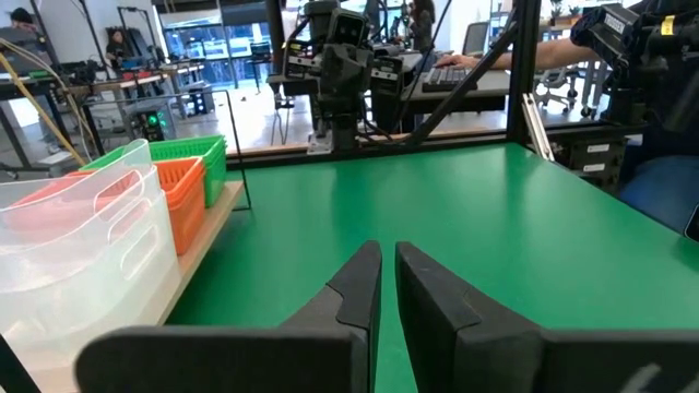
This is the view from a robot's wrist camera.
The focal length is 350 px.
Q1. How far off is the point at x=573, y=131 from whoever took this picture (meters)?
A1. 0.688

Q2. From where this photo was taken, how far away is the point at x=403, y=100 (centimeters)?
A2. 103.8

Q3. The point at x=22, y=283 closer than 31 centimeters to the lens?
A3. Yep

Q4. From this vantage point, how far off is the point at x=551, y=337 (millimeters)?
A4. 35

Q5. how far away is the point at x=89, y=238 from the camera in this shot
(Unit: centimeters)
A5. 21.9

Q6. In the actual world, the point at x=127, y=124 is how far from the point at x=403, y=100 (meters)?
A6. 4.549

